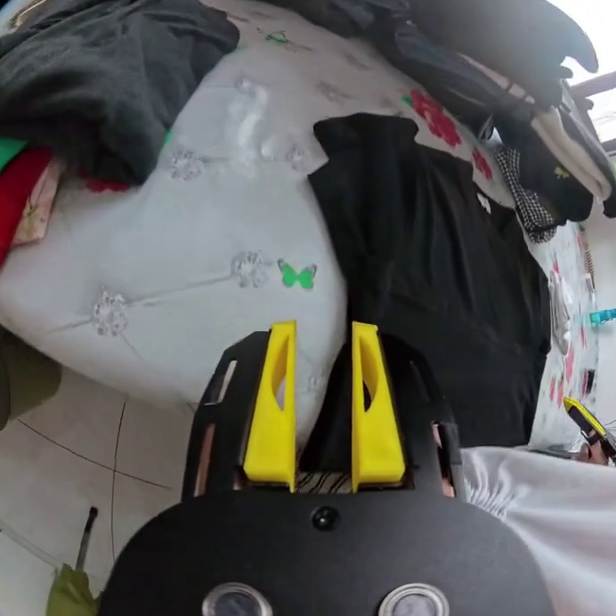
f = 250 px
- What's the z-distance of the point at column 115, row 332 from the camera? (in cm) No need to be exact. Write numbers in words.
- Fifteen centimetres
- Is it more than 8 centimetres from the camera to the point at column 147, row 319? (yes/no)
- Yes
- Distance between the point at column 202, row 461 and the point at column 315, row 270 please
(in cm) No need to be exact. Write numbers in words.
- Nineteen centimetres
- Could you work out the distance between the point at column 466, row 343 and the point at column 147, row 319? (in cm) No need to be exact. Write numbers in words.
- Thirty-six centimetres
- farther from camera: the point at column 202, row 461 than the point at column 315, row 270? (yes/no)
- No
